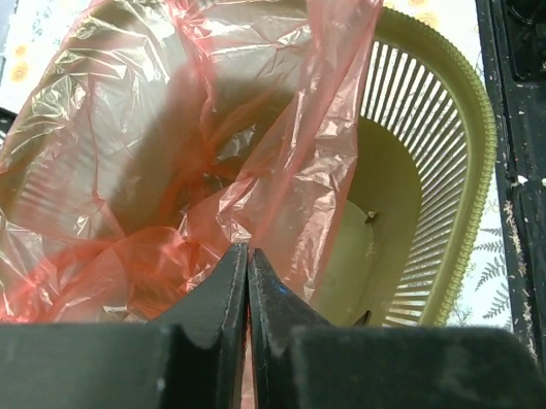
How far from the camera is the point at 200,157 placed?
29.3cm

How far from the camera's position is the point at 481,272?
17.88 inches

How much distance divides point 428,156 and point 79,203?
220mm

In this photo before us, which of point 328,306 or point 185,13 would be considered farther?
point 328,306

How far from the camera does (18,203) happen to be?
0.718 feet

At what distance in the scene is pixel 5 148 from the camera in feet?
0.718

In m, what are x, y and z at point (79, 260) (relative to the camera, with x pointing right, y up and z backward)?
(-0.115, -0.033, -0.235)

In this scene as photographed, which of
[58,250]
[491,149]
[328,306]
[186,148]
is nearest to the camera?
[491,149]

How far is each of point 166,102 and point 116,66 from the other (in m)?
0.035

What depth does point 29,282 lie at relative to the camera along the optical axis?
0.207m

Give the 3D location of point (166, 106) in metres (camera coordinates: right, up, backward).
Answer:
(-0.066, 0.061, -0.247)

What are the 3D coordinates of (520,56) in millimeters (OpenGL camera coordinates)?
(302, 181, -507)

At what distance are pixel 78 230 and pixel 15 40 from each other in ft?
1.862

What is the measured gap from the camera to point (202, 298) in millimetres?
93

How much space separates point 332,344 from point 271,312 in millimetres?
53

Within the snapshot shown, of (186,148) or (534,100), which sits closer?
(186,148)

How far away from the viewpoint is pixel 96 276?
0.228 m

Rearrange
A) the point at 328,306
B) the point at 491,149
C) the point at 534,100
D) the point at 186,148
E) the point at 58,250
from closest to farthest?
the point at 491,149 → the point at 58,250 → the point at 186,148 → the point at 328,306 → the point at 534,100

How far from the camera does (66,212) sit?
24.0 centimetres

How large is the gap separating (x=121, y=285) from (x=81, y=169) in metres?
0.075

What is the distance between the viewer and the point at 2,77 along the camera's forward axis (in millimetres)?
620

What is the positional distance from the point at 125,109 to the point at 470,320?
1.334 feet

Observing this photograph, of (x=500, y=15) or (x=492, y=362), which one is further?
(x=500, y=15)
